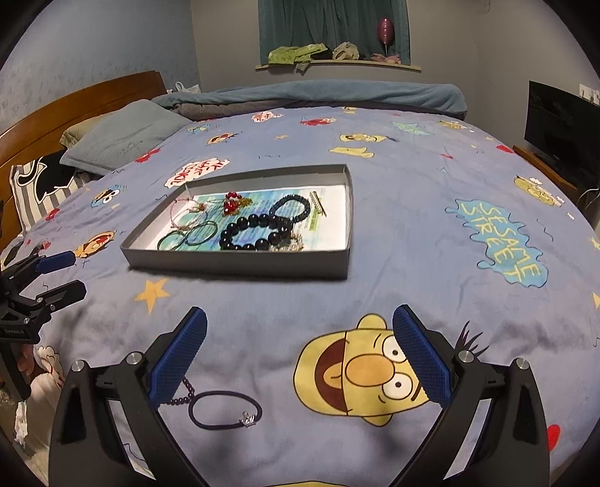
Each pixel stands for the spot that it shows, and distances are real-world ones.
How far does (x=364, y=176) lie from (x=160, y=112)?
1.271m

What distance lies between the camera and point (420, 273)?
19.7 centimetres

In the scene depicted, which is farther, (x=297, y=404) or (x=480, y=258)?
(x=480, y=258)

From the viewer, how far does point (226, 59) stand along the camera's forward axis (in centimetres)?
174.4

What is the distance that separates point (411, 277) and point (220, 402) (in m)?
0.203

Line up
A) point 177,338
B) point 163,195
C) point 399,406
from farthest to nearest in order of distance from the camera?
1. point 163,195
2. point 399,406
3. point 177,338

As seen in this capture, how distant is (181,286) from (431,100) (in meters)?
1.277

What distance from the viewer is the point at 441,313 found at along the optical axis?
162mm

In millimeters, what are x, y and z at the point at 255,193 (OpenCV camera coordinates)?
(-73, -81, 365)

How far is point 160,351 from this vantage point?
0.226 ft

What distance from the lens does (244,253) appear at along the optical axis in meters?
0.200

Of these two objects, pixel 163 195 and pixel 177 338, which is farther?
pixel 163 195

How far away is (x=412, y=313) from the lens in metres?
0.099

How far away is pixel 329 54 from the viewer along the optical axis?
1.716 metres

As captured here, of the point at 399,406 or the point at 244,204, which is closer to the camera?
the point at 399,406

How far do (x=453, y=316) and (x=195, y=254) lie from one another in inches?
9.67

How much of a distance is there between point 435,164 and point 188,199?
0.492 m

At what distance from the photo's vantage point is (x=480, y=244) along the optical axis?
0.214 metres

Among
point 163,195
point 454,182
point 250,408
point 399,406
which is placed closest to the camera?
point 399,406

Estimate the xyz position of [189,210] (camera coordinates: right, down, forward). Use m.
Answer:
(-0.186, -0.056, 0.359)

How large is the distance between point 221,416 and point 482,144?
88.8 centimetres

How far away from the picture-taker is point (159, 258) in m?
0.231

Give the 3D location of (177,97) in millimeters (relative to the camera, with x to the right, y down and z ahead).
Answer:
(-775, -932, 1106)
